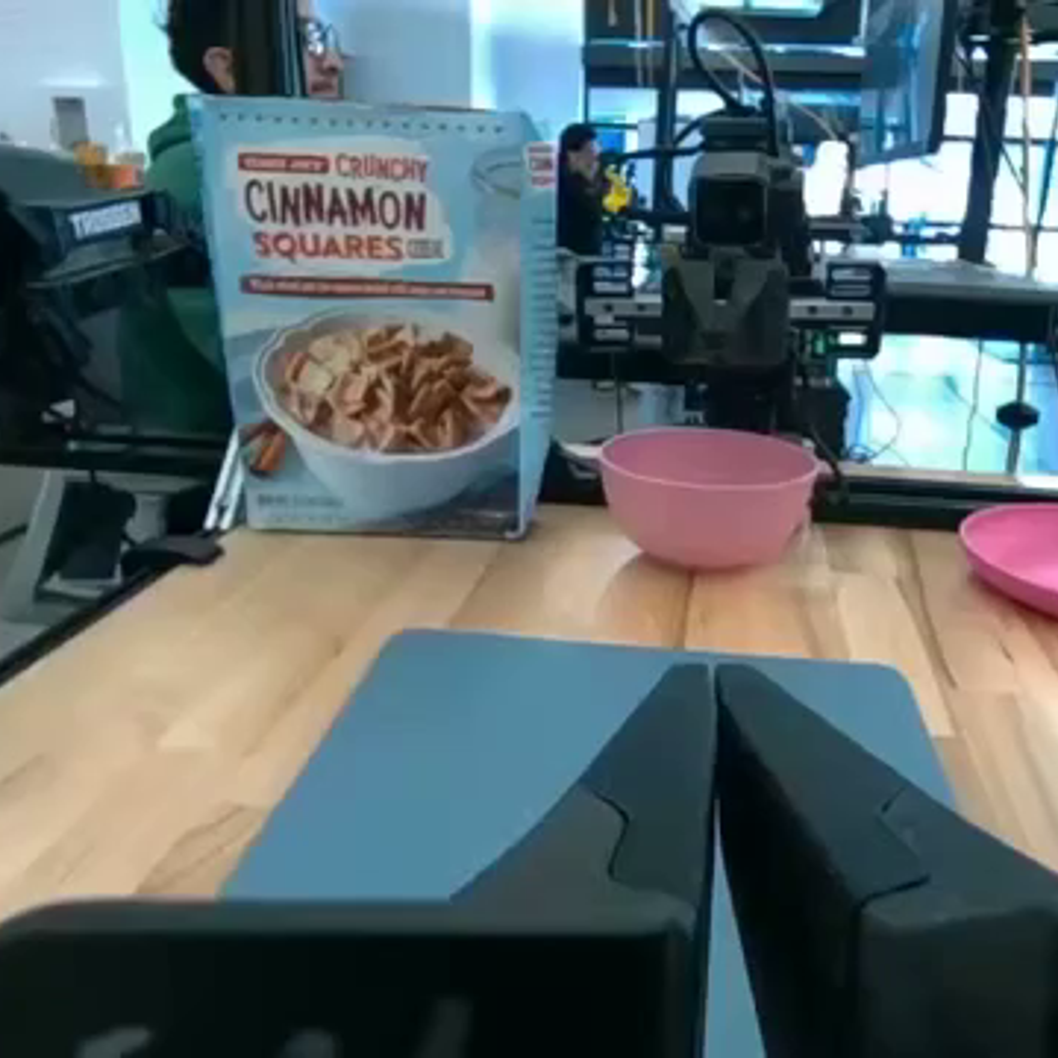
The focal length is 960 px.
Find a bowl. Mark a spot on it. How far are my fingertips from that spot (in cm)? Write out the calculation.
Where the fingertips would meet: at (724, 697), depth ≈ 10.9 cm
Bowl: at (700, 495), depth ≈ 59.4 cm
Forward = object depth − fingertip depth = 59.4 − 10.9 = 48.5 cm
Right of the fingertips ≈ 3.3 cm
Down from the fingertips ≈ -4.3 cm
Straight-line distance = √(forward² + right² + down²) = √(48.5² + 3.3² + (-4.3)²) = 48.8 cm
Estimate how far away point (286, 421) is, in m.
0.644
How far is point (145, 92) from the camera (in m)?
3.814
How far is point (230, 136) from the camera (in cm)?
56.9
